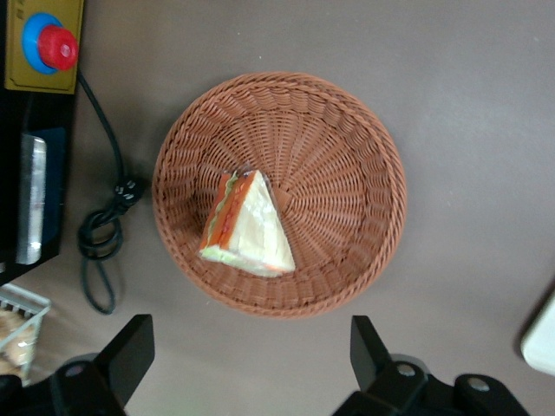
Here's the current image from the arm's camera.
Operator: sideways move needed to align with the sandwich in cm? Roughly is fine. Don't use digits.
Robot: left two centimetres
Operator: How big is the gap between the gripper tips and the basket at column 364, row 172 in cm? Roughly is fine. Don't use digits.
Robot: twenty-eight centimetres
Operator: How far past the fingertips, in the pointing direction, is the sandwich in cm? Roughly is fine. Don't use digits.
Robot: nineteen centimetres
